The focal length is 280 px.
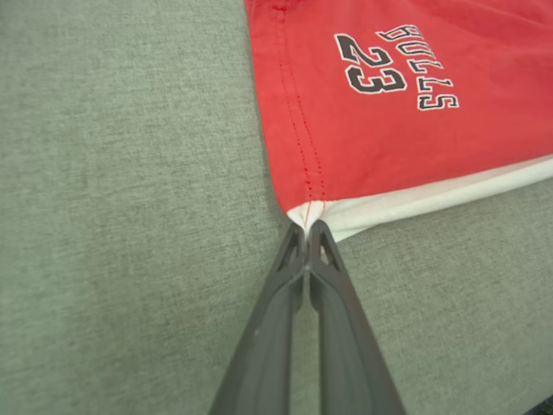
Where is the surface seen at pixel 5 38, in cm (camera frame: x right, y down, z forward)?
(-11.1, -6.9, 11.5)

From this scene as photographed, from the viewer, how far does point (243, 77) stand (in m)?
0.12

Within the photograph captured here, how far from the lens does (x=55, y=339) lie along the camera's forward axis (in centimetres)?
8.4

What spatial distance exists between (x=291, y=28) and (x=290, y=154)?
71 mm

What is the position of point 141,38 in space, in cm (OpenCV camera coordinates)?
(-5.8, -7.3, 12.2)

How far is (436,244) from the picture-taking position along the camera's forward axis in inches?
4.32

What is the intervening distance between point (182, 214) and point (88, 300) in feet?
0.12

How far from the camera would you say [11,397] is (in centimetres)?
7.9

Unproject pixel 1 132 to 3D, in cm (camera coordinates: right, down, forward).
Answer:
(-9.5, -2.6, 10.0)

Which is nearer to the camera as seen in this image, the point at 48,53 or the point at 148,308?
the point at 148,308

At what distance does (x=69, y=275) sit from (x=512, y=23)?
0.26 meters

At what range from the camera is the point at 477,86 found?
13.9 centimetres

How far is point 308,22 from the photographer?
5.38 inches

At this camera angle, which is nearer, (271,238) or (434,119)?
(271,238)

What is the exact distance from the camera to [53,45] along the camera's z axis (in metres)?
0.12

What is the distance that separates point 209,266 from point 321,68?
0.327ft

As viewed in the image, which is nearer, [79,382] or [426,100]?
[79,382]

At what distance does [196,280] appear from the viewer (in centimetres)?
9.3

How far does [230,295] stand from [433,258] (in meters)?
0.08

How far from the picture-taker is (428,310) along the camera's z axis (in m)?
0.10

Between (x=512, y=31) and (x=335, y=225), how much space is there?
18.2cm
